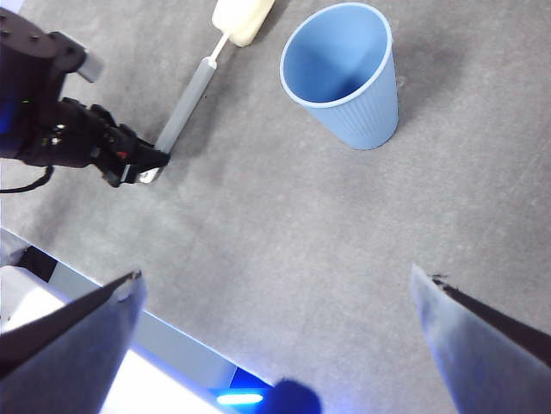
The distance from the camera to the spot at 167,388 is 38 centimetres.
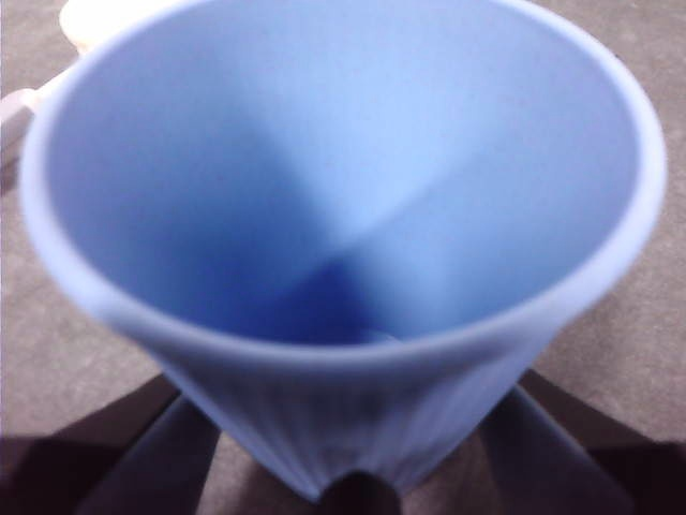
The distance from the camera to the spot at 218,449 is 14 centimetres.
